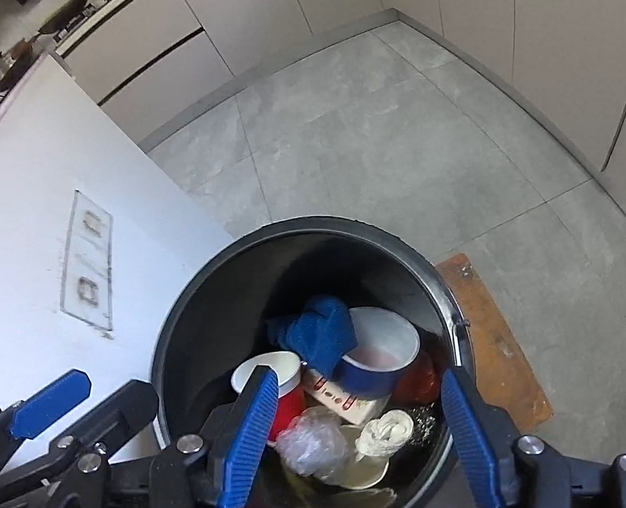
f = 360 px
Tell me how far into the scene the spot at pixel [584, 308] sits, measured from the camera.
70.2 cm.
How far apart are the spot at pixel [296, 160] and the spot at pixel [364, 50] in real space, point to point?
72.1 cm.
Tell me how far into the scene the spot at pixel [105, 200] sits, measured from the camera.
45.6 cm.
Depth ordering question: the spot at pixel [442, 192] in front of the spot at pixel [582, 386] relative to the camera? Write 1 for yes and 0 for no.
0
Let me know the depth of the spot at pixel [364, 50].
149.8 cm.
